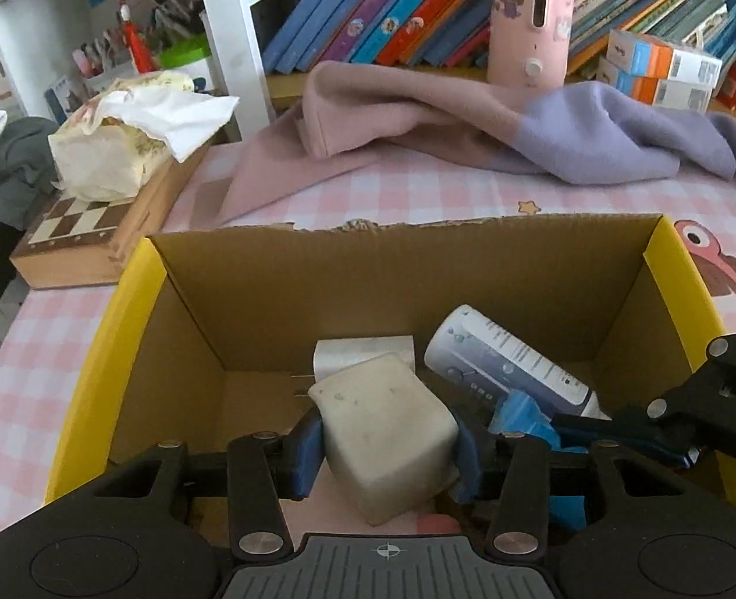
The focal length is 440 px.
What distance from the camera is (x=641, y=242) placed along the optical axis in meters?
0.163

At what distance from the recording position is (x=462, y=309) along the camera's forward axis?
7.11 inches

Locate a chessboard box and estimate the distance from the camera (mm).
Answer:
(92, 235), 305 mm

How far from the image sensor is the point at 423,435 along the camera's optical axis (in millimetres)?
127

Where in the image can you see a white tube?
(505, 360)

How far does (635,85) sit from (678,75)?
60mm

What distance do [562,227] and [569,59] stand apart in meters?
0.390

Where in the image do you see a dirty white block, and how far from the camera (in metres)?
(383, 433), 0.130 metres

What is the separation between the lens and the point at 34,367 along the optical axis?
0.935 ft

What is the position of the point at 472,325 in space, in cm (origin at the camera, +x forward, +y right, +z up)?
(17.6, 4.3, -1.1)

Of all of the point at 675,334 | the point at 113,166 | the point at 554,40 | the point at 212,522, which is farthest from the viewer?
the point at 554,40

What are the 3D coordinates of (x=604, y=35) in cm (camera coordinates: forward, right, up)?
(37.4, 26.4, 30.5)

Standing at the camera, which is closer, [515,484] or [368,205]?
[515,484]

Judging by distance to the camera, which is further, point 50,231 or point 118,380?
point 50,231

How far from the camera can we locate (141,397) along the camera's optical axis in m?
0.165

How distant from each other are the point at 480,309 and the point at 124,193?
30.1 cm

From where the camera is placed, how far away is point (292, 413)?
0.243 meters

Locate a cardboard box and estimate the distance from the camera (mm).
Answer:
[249,311], 213 mm

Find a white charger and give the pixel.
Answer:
[360,355]

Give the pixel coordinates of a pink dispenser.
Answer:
[532, 14]

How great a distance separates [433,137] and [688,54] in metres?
0.323

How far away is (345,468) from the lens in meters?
0.128

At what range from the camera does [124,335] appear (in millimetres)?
157
